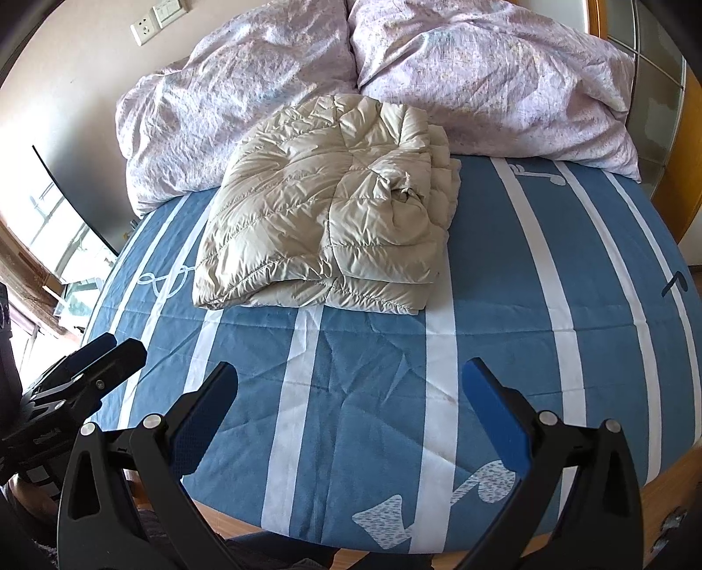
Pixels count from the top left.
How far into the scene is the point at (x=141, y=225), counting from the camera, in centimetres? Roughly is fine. 54
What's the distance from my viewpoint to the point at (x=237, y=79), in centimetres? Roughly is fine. 35
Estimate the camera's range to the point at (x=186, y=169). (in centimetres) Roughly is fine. 48
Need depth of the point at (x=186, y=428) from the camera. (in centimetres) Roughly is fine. 7
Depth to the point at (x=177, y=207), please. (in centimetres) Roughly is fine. 51
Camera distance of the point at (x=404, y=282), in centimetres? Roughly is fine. 22
